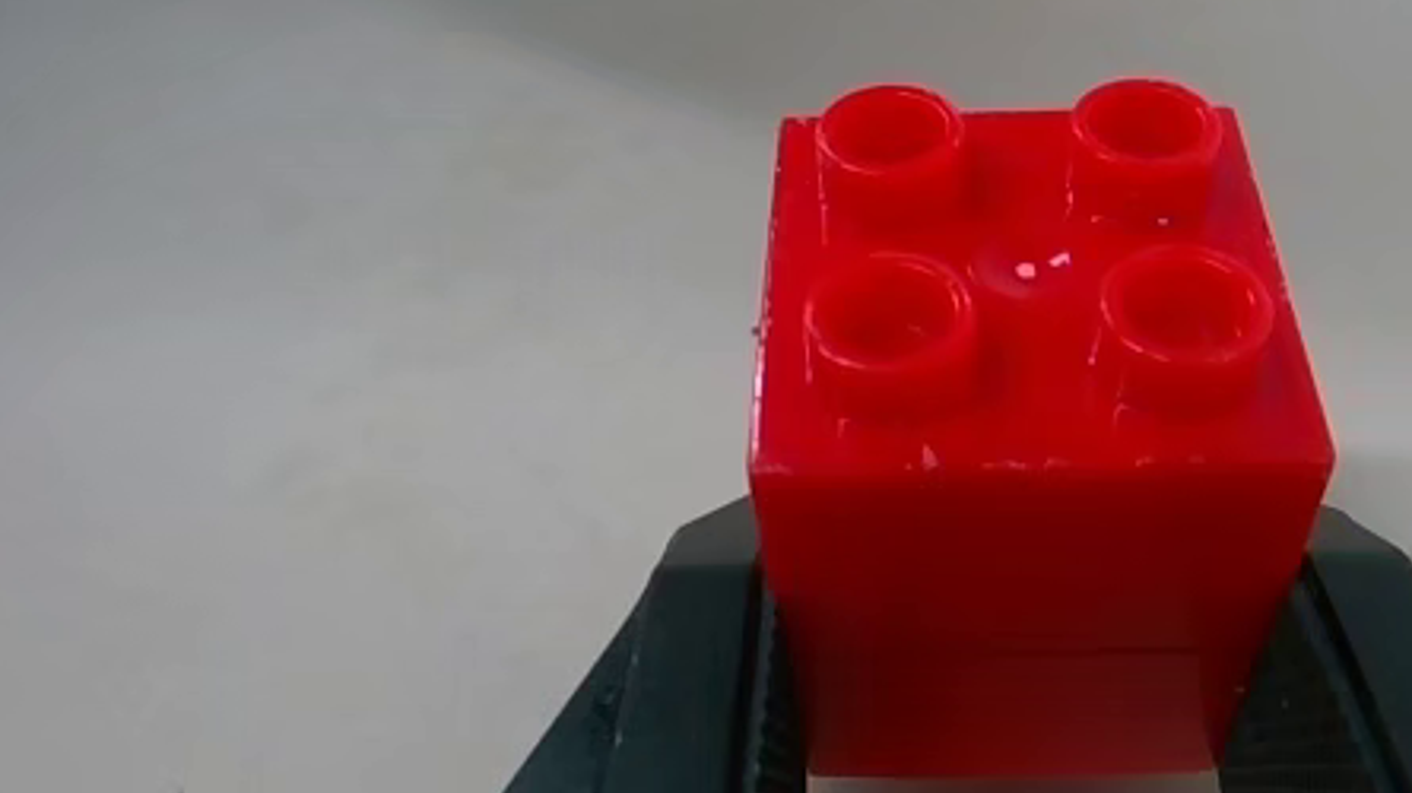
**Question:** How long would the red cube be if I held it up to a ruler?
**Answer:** 46 mm

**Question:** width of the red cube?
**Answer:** 31 mm

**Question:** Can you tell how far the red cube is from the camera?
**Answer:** 68 mm

